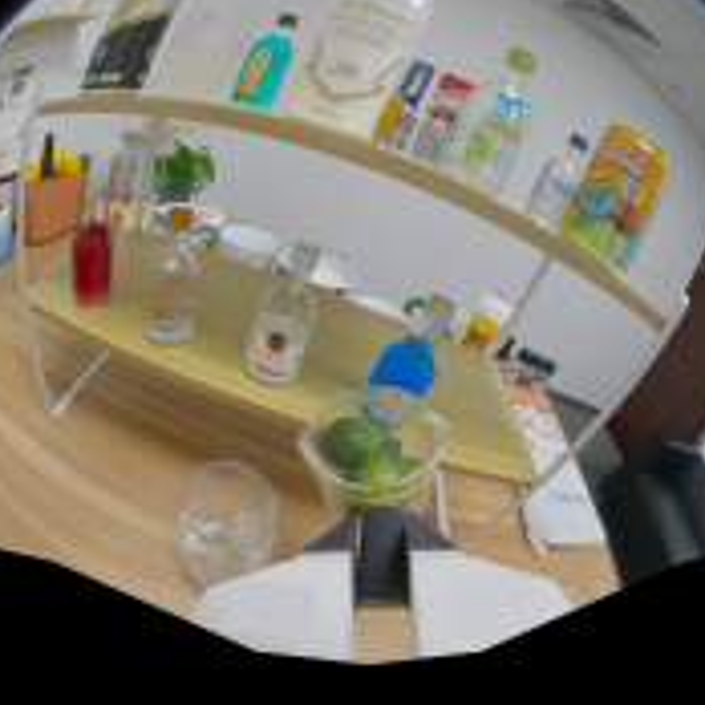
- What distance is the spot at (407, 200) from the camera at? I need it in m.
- ~1.82 m
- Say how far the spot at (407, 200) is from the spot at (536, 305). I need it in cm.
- ~108 cm
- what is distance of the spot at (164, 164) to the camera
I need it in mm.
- ~1106 mm
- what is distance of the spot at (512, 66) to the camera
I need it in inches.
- ~5 in
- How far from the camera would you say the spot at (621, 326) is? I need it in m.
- ~2.07 m
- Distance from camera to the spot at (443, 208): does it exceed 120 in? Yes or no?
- No
